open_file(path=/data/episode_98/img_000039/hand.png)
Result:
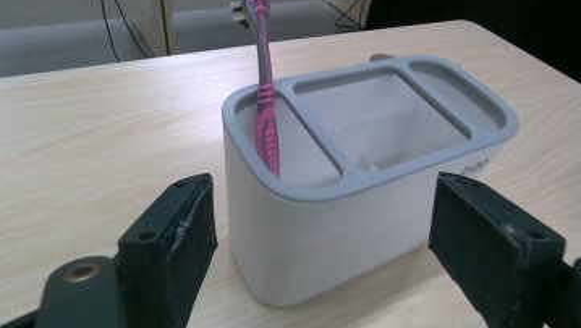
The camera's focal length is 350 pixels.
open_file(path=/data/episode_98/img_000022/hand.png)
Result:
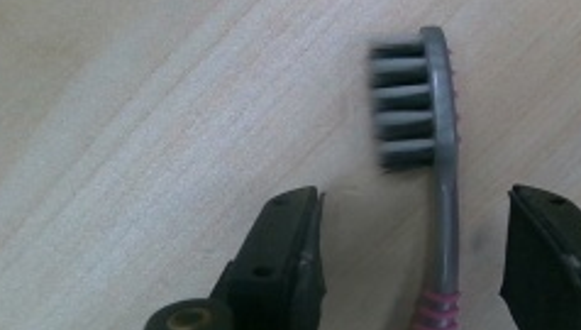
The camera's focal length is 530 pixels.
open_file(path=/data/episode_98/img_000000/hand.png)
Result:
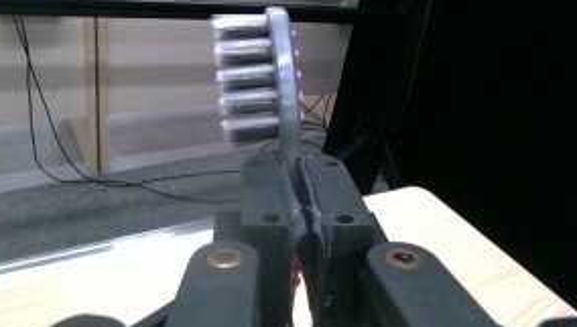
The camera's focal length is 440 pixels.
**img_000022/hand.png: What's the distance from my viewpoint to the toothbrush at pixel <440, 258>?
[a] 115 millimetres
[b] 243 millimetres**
[a] 115 millimetres

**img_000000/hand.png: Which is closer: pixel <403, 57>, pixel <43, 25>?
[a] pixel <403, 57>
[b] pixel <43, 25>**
[b] pixel <43, 25>

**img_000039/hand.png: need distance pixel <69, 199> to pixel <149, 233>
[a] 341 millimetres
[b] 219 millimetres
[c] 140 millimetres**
[b] 219 millimetres

